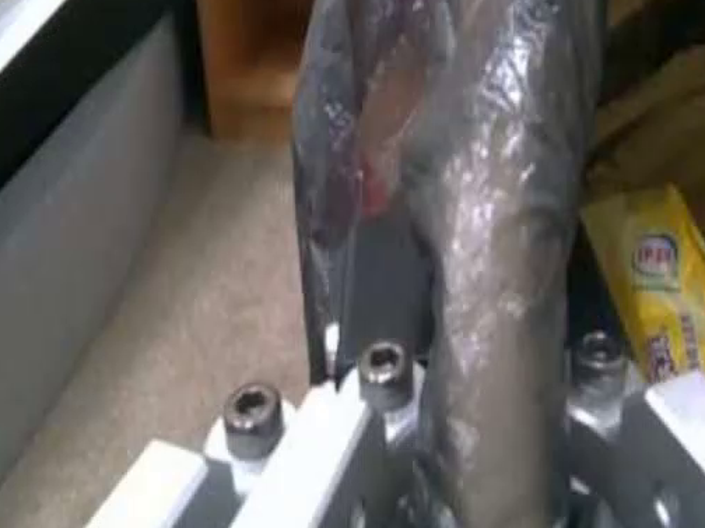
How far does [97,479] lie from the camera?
0.681m

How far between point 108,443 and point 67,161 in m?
0.216

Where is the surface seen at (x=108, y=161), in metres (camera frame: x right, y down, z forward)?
(-0.270, -0.087, 0.771)

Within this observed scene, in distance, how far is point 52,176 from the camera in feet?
2.240

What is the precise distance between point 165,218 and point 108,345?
7.60 inches

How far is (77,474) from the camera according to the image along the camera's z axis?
0.683 metres

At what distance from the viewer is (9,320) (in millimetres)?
648

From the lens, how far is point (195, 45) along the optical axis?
1013 millimetres

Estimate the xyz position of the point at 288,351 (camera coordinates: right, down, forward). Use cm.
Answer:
(-7.1, 7.3, 79.3)

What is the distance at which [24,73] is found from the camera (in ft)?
2.109

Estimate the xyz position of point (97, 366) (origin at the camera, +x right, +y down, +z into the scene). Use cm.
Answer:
(-27.5, 8.2, 76.8)

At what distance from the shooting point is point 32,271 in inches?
26.38

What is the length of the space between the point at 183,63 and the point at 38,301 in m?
0.387

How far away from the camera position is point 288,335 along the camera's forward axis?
2.647 ft

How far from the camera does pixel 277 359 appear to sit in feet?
2.572

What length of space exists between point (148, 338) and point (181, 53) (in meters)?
0.330
